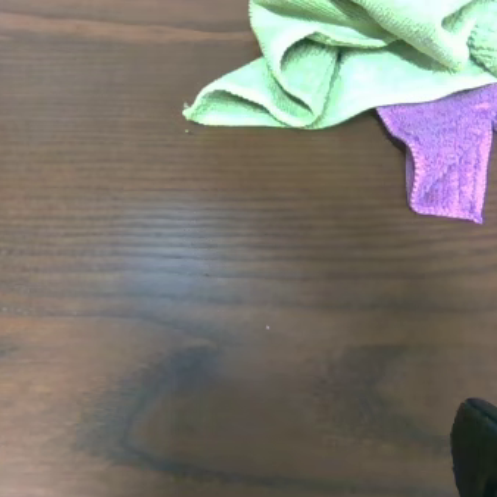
How far do the arm's fingertips sit from the cloth near 359,53?
around 226 millimetres
